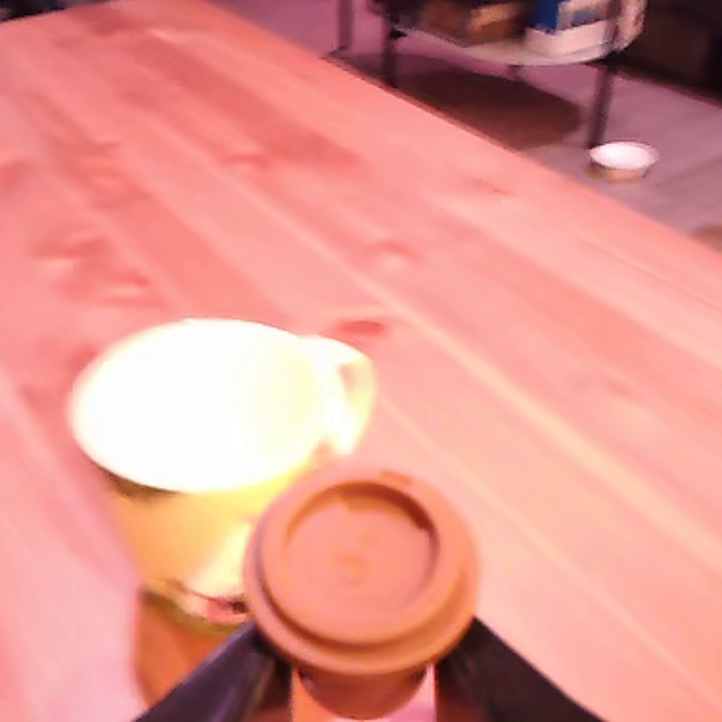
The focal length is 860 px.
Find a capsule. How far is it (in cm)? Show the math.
Location: (364, 579)
Endpoints: (281, 498), (441, 658)
Size in the image = √((441 − 281)² + (658 − 498)²) = 226 px
Actual size ≈ 2.7 cm
Distance from the camera = focal length × actual size / size in the image = 860 × 2.7 / 226 = 10.3 cm
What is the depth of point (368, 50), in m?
2.76
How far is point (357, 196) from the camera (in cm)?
54.5
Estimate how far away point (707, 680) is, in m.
0.28
